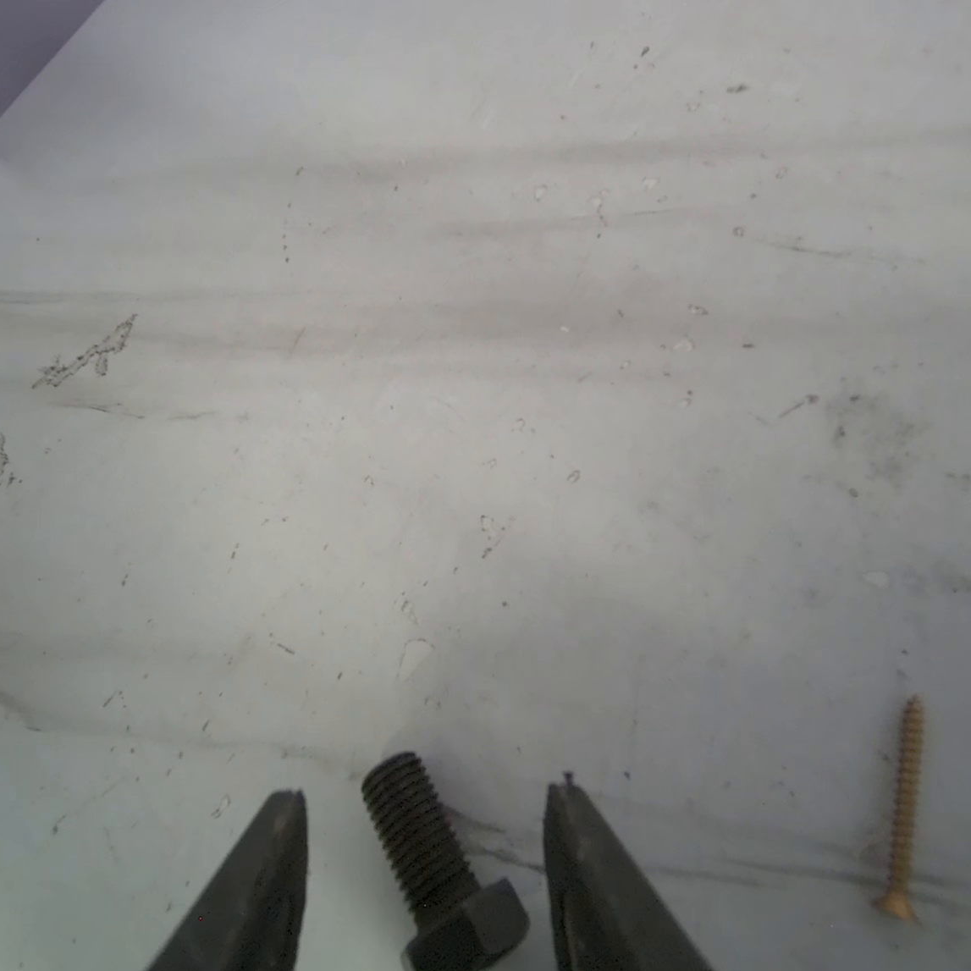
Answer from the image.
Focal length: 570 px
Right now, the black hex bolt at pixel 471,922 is 3.2 centimetres from the gripper tips.
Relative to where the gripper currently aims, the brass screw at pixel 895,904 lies 9.0 centimetres to the right and 2.5 centimetres down.
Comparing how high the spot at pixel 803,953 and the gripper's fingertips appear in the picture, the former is lower.
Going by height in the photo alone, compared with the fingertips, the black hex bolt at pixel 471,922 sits lower.
